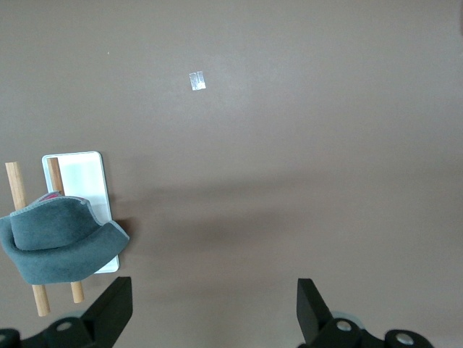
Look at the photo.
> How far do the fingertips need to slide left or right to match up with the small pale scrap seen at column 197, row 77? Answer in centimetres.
5.6 centimetres left, more or less.
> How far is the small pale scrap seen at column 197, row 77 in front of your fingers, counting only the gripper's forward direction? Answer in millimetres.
Approximately 359 millimetres.
